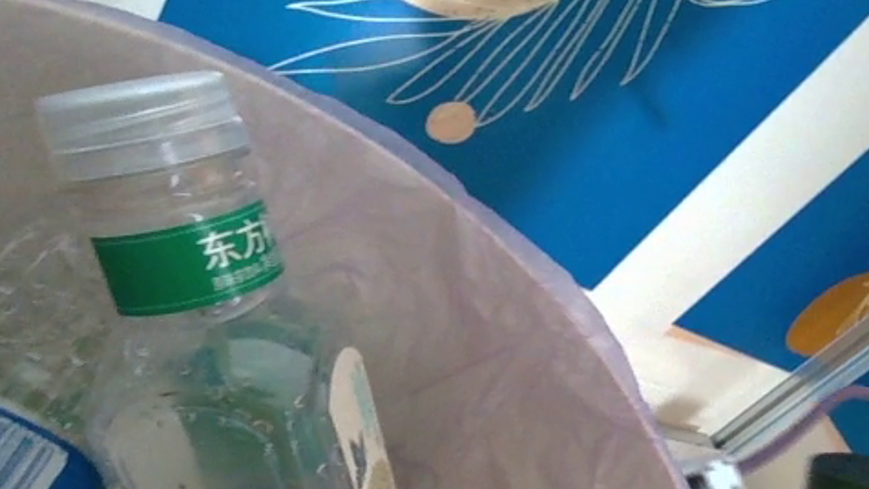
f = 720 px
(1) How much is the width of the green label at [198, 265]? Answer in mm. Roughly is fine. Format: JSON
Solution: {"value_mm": 18}
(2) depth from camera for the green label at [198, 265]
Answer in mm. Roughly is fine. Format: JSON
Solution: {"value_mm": 161}
